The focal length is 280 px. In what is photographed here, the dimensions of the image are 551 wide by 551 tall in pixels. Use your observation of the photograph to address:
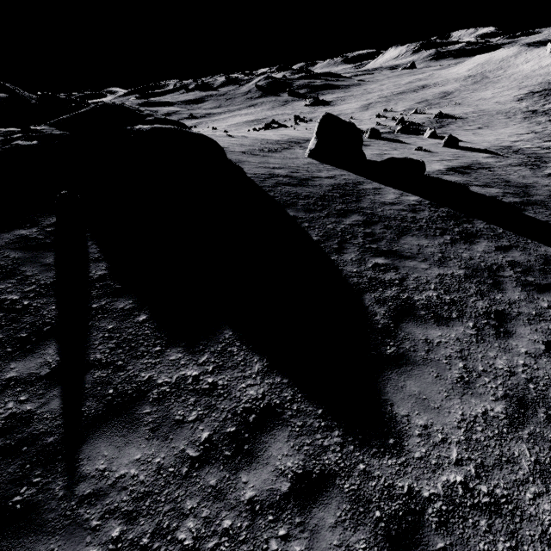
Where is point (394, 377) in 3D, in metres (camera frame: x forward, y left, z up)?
(4.98, -2.16, -1.84)

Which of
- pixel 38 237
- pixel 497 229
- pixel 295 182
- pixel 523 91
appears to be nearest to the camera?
pixel 38 237

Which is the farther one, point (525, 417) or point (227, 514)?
point (525, 417)

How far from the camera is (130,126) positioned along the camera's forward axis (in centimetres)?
1331

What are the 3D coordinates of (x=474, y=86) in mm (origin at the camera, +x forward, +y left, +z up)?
(71375, -51635, 48959)

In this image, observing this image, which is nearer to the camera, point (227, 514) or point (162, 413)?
point (227, 514)

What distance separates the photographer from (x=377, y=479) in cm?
374

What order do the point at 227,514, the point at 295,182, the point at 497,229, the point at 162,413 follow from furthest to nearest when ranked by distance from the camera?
1. the point at 295,182
2. the point at 497,229
3. the point at 162,413
4. the point at 227,514

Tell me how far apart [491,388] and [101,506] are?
6.17 m

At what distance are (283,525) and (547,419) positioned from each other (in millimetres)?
4504

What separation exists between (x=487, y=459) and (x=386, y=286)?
3.89 metres

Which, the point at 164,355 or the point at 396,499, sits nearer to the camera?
the point at 396,499

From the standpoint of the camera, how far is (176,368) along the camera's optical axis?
4.81 metres

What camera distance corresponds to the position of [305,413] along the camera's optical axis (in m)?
4.38

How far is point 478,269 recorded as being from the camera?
7.79m

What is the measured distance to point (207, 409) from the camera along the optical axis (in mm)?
4316

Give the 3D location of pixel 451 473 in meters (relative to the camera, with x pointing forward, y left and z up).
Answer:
(3.83, -2.45, -2.75)

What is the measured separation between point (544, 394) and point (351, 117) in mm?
64120

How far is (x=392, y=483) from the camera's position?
3.72 metres

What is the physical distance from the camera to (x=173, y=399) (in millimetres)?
4398

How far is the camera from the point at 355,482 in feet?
12.2

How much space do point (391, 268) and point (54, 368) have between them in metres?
7.79

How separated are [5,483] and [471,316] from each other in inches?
335
